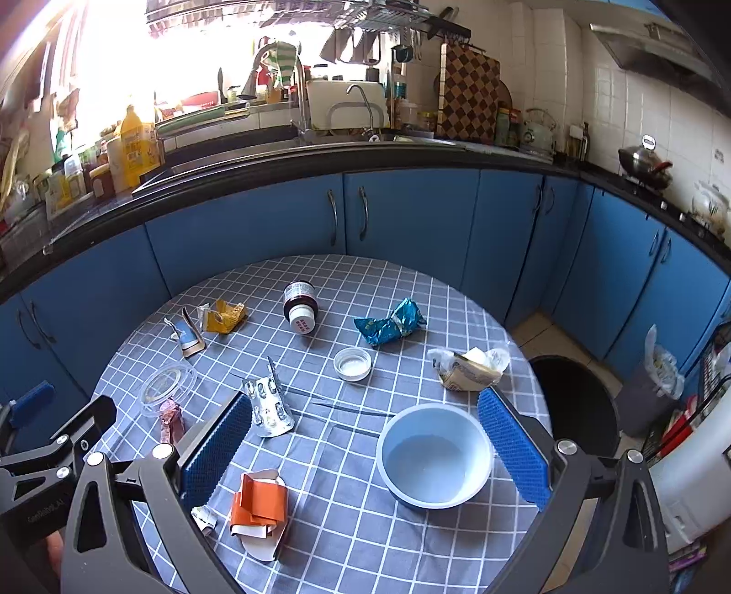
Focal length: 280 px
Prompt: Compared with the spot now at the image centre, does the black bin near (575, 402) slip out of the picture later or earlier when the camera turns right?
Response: later

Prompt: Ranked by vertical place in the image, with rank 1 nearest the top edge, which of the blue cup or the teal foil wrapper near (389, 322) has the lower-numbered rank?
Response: the teal foil wrapper

